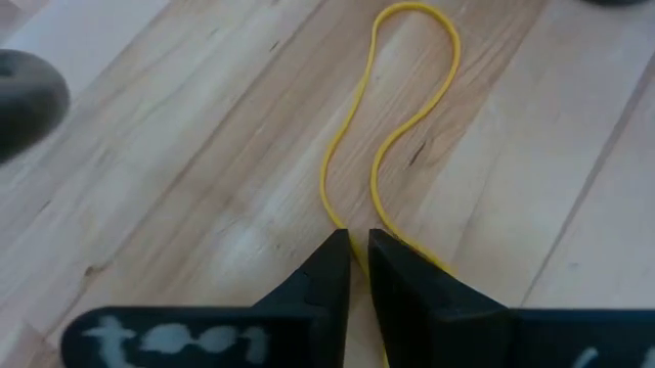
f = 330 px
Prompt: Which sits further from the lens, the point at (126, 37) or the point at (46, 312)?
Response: the point at (126, 37)

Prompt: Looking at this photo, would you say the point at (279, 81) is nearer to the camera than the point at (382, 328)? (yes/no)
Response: no

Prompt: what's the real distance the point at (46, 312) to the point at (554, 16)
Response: about 8.5in

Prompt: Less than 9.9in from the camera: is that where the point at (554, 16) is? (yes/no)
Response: yes

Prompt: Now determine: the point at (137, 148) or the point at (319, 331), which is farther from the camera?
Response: the point at (137, 148)

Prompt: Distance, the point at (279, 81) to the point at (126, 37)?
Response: about 2.7in

